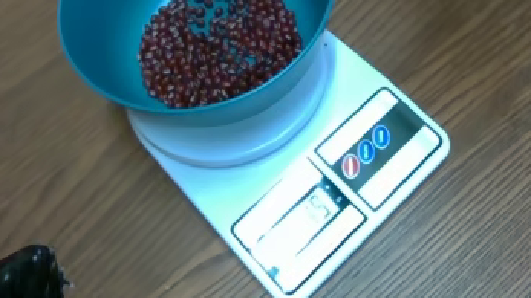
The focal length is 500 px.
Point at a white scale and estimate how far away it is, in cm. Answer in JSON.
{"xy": [296, 176], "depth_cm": 32.1}
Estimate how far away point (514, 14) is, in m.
0.385
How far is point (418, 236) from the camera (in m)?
0.317
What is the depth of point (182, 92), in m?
0.326
